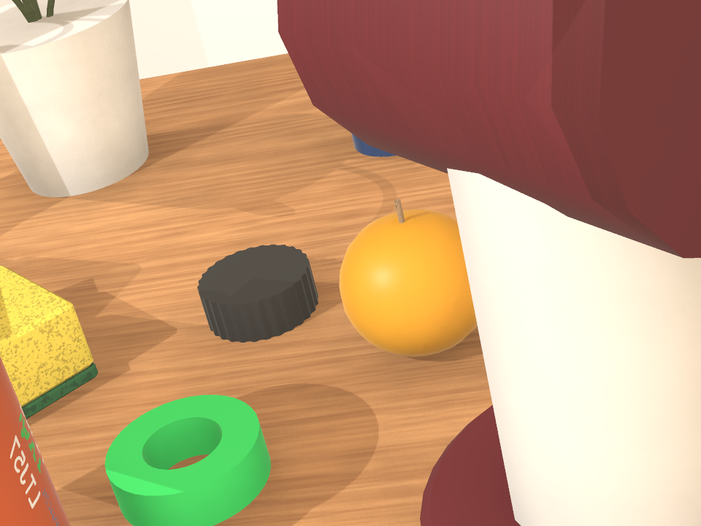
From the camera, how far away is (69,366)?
1.896ft

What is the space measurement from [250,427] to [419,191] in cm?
22.6

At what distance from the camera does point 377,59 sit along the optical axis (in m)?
0.310

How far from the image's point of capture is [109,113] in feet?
2.484

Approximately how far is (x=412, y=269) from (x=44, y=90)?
1.024 ft

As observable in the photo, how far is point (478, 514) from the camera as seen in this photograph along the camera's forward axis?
1.320 ft

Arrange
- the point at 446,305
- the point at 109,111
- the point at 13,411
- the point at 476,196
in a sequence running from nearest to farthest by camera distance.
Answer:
the point at 476,196 < the point at 13,411 < the point at 446,305 < the point at 109,111

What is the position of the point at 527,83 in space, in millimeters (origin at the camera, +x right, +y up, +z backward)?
(37, 38, -269)

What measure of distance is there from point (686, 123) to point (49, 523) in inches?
10.63

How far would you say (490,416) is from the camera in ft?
1.459

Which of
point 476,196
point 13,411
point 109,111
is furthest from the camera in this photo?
point 109,111

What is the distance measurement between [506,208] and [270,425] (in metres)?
0.234

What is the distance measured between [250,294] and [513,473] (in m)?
0.228

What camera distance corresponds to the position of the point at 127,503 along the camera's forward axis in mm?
483

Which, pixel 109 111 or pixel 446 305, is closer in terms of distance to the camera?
pixel 446 305

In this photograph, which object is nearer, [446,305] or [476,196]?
[476,196]

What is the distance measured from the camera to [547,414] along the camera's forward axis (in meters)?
0.350

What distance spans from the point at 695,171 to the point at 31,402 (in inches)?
14.73

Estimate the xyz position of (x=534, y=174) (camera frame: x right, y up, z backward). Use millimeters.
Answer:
(41, 20, -289)

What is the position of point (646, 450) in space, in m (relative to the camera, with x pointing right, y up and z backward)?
(0.079, -0.050, -0.343)

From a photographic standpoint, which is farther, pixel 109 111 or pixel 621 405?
pixel 109 111

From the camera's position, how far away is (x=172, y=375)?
1.895 ft

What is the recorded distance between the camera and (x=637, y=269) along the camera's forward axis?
316 mm
